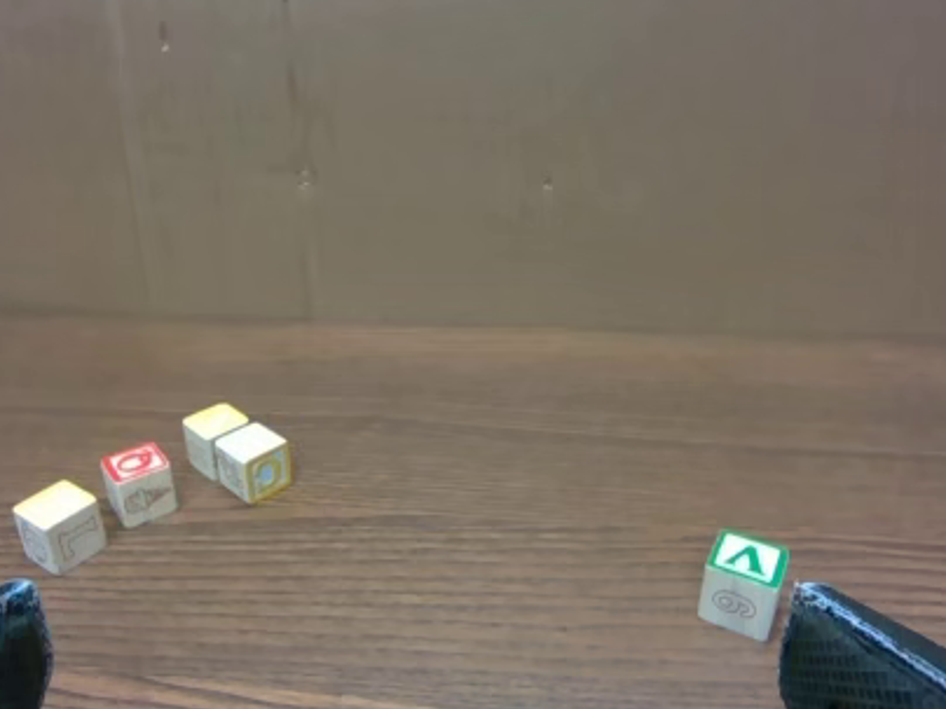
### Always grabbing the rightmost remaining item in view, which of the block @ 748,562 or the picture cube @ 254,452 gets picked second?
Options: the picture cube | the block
the picture cube

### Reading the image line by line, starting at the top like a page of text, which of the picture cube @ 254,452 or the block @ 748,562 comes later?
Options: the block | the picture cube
the block

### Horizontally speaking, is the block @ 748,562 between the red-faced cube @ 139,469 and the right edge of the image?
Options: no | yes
yes

